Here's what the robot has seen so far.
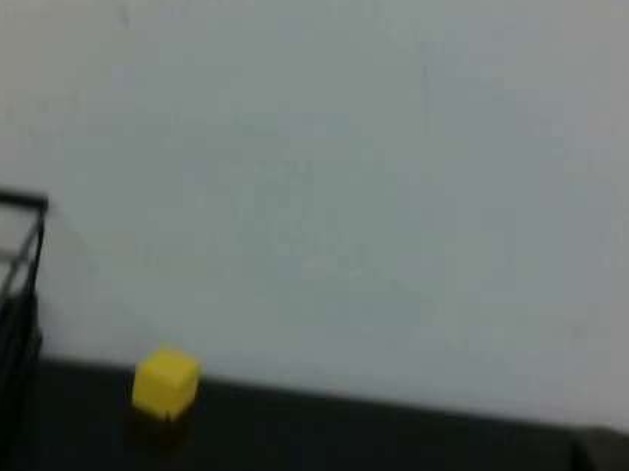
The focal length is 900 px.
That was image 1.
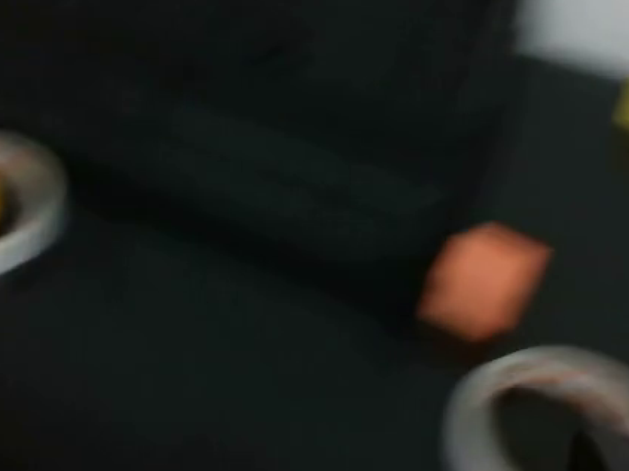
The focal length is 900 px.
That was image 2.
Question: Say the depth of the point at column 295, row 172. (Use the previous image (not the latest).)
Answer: 66.0 centimetres

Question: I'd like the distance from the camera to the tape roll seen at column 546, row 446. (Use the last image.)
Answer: 44.4 centimetres

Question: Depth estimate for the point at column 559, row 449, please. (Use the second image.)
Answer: 44.3 centimetres

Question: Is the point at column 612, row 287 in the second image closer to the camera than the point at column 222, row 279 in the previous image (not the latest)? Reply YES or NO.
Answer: YES

